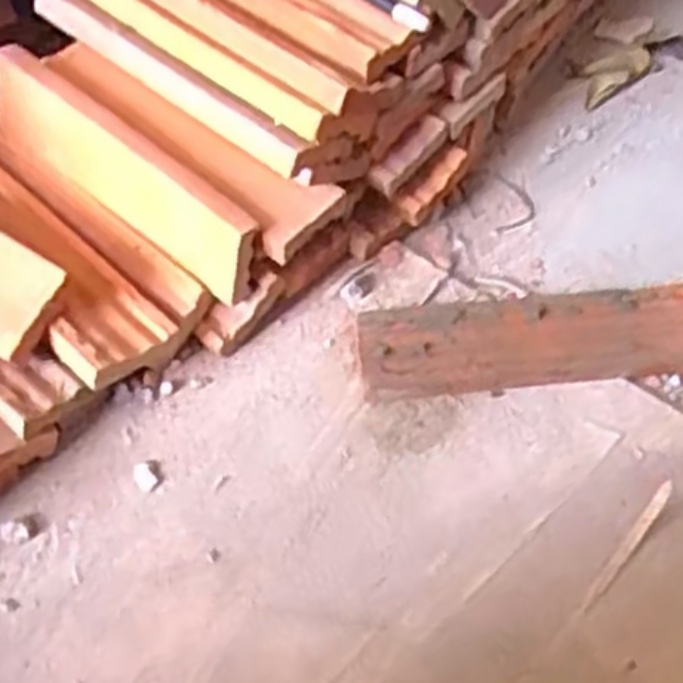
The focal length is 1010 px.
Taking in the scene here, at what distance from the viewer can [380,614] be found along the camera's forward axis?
21.87 inches

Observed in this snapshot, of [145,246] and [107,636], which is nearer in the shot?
[107,636]

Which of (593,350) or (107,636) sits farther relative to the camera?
(593,350)

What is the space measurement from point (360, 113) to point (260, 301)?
0.13 m

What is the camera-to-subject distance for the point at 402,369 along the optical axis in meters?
0.63

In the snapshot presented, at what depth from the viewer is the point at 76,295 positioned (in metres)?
0.63

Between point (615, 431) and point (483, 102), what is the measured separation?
244mm

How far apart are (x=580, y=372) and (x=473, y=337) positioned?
0.233 feet

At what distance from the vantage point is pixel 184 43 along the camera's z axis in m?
0.64

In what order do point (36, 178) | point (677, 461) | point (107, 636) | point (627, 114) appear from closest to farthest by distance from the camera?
point (107, 636) < point (677, 461) < point (36, 178) < point (627, 114)

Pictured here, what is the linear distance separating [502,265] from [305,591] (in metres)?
0.27

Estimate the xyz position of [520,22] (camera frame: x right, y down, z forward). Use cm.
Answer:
(12.4, -22.0, 68.8)

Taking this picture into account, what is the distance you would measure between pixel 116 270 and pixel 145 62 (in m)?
0.13

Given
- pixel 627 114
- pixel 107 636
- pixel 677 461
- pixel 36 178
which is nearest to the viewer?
pixel 107 636

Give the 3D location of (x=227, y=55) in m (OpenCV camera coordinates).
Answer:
(-0.071, -0.178, 0.623)

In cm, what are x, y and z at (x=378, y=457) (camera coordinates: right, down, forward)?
(2.2, 6.9, 60.9)

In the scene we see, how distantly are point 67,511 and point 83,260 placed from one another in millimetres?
159

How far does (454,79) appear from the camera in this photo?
66.4cm

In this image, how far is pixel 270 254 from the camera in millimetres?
604

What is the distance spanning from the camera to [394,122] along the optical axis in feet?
2.10

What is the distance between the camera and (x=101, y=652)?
54.4 cm

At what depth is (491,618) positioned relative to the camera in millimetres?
552
